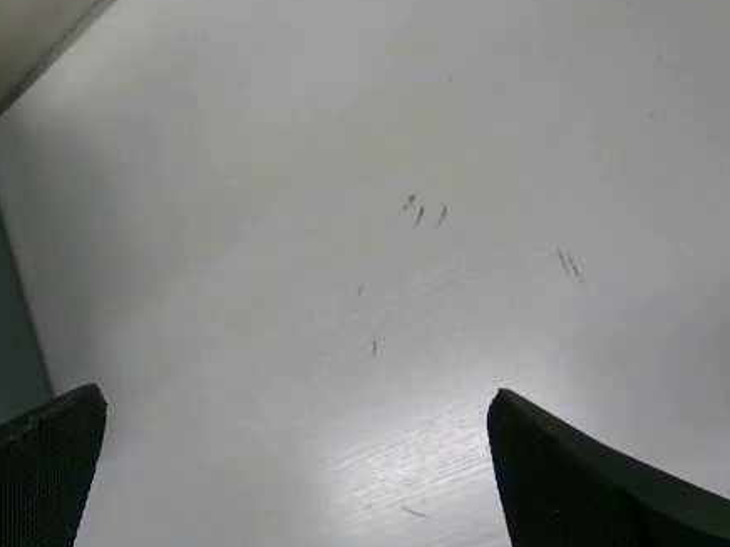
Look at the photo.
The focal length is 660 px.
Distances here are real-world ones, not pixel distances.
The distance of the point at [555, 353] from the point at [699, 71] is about 0.15 m.
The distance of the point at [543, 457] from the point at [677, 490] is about 0.03 m.
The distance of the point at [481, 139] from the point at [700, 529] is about 0.32 m.
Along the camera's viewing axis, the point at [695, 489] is 0.09 m out.
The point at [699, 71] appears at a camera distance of 0.33 m.
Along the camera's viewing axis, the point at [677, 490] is 0.09 m out.
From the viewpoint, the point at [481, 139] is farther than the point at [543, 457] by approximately 0.26 m.
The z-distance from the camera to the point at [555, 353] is 0.34 m.
